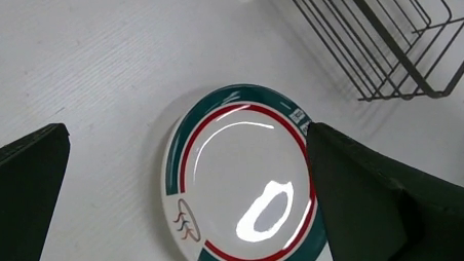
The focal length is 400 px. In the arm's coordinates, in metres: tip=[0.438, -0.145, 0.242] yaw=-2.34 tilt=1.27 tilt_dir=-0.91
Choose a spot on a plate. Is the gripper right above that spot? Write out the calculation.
Plate: pixel (241, 208)
Going straight down, the gripper lands at: (88, 190)
Offset right in the picture ≈ 0.149 m
Offset up in the picture ≈ -0.012 m
Picture right, in the arm's axes = (cos(yaw), sin(yaw)) = (cos(-2.34), sin(-2.34)) = (-0.696, -0.718)
Picture up, in the arm's axes = (-sin(yaw), cos(yaw)) = (0.718, -0.696)
Move = offset right * picture right + offset up * picture up = 0.149 * (-0.696, -0.718) + (-0.012) * (0.718, -0.696) = (-0.112, -0.099) m
Target = tip + move = (0.438, -0.145) + (-0.112, -0.099) = (0.326, -0.244) m
Length of the move = sqrt((-0.112)^2 + (-0.099)^2) = 0.149 m
Lined up (within 0.02 m)? 0.149 >= 0.02, so no
